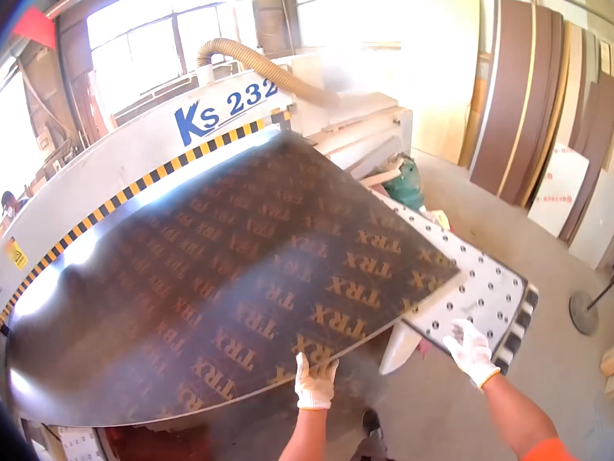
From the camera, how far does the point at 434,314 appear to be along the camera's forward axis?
0.58 m

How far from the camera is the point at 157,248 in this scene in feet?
3.03

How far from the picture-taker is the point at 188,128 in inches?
46.15

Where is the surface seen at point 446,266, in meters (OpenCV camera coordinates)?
(0.438, 0.115, 0.673)

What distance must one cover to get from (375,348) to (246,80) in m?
1.75

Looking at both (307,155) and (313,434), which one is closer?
(313,434)

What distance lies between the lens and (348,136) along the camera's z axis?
1.67 meters

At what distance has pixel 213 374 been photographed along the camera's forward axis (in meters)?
0.55

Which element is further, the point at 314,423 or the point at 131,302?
the point at 131,302

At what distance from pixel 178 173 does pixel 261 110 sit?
0.65 m

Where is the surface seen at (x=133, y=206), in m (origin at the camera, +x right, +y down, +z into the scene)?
(-1.048, -0.134, 1.185)

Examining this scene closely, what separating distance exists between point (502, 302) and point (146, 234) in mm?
1450

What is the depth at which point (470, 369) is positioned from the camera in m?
0.36

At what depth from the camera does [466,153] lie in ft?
8.55

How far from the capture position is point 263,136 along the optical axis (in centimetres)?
160.7

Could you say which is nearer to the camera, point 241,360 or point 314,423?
point 314,423

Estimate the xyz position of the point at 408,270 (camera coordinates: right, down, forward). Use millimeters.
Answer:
(305, 124, 687)

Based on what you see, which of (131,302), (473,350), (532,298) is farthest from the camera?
(131,302)

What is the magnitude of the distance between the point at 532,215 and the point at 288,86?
283.3 centimetres

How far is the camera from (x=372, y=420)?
1.00 metres

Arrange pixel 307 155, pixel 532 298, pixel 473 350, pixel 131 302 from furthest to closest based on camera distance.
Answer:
pixel 307 155, pixel 131 302, pixel 532 298, pixel 473 350

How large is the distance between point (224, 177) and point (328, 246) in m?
0.82

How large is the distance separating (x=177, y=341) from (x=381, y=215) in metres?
0.84
